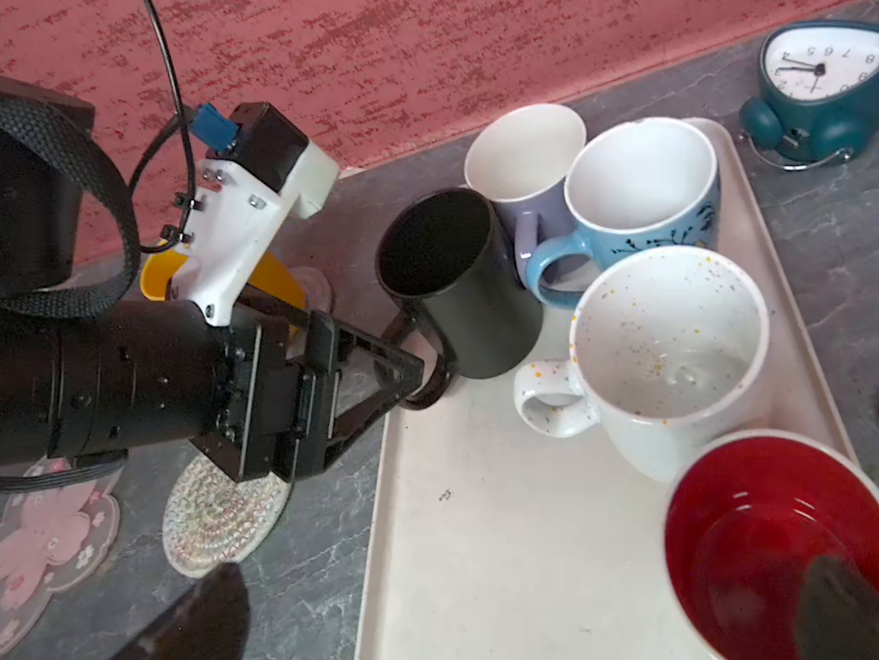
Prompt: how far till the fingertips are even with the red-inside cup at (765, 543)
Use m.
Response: Around 0.12 metres.

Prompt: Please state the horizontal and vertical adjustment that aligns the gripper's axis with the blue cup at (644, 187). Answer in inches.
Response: Right: 3 inches, down: 1 inch.

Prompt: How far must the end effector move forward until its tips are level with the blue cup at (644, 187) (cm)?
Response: Around 27 centimetres.

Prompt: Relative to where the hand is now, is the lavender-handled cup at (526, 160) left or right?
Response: Right.

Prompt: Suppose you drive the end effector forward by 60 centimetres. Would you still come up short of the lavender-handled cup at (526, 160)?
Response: No.

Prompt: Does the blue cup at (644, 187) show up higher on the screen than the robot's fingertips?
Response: Yes.

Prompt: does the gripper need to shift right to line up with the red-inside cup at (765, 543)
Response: Yes.

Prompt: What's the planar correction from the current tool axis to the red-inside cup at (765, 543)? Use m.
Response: Right: 0.12 metres, down: 0.14 metres.

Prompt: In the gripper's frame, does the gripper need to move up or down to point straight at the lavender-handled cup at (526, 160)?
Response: Down.

